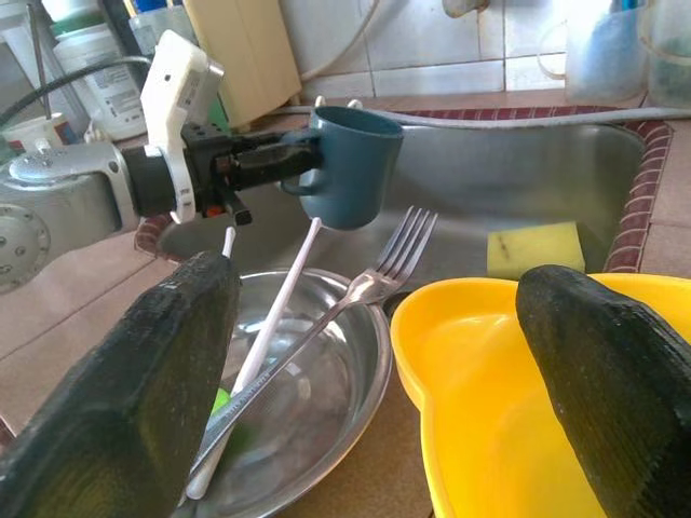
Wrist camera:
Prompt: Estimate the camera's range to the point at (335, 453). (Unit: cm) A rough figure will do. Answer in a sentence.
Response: From the viewpoint of this photo, the point at (335, 453) is 14cm away.

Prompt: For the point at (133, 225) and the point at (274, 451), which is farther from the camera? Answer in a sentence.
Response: For the point at (133, 225) versus the point at (274, 451), the deeper object is the point at (133, 225).

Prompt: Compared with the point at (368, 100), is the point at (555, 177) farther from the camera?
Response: no

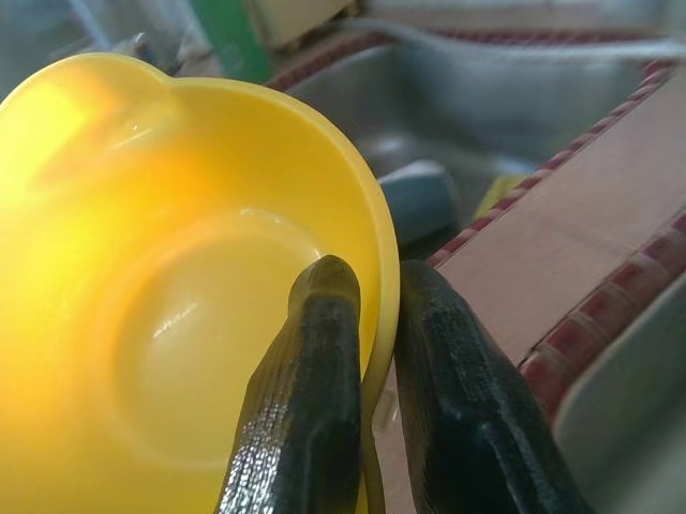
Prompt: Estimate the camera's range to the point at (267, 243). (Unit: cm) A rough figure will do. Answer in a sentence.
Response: From the viewpoint of this photo, the point at (267, 243) is 14cm away.

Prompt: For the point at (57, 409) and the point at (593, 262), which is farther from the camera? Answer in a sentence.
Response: For the point at (57, 409) versus the point at (593, 262), the deeper object is the point at (593, 262).

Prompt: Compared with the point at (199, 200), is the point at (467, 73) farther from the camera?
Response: yes

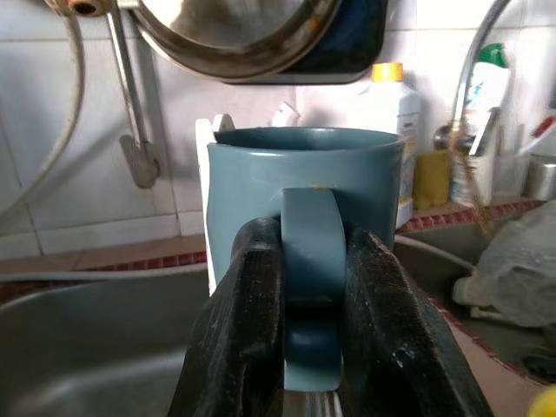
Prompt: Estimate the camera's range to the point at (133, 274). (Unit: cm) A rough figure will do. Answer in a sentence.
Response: From the viewpoint of this photo, the point at (133, 274) is 43cm away.

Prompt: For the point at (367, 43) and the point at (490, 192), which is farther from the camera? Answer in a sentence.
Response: For the point at (367, 43) versus the point at (490, 192), the deeper object is the point at (490, 192).

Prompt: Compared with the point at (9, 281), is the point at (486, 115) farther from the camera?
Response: yes

